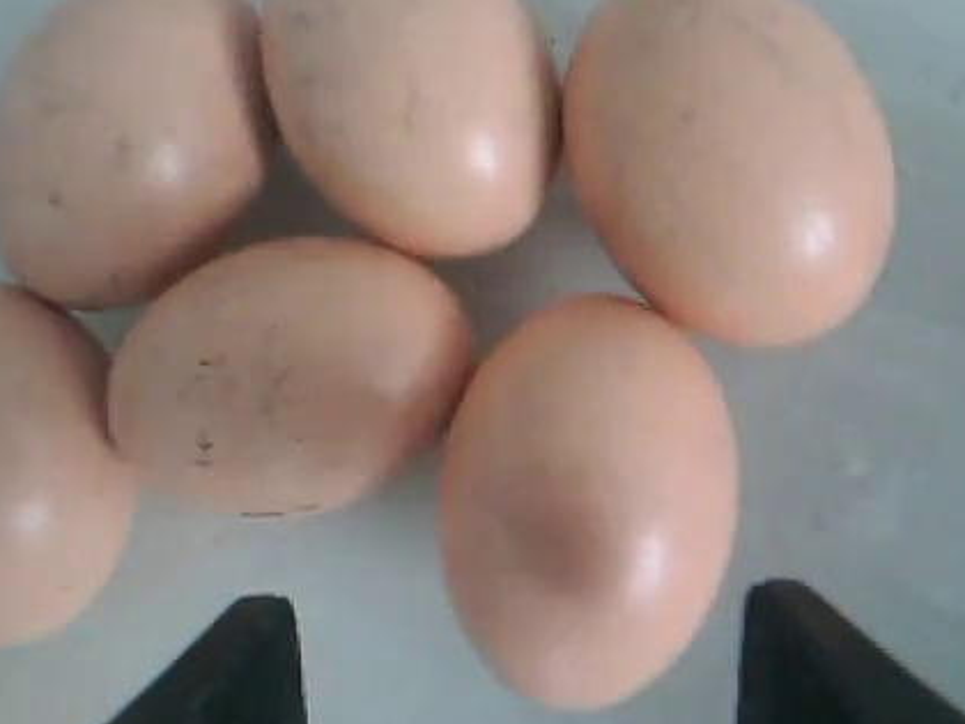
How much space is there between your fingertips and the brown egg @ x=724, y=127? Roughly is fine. The brown egg @ x=724, y=127 is 3 inches away.
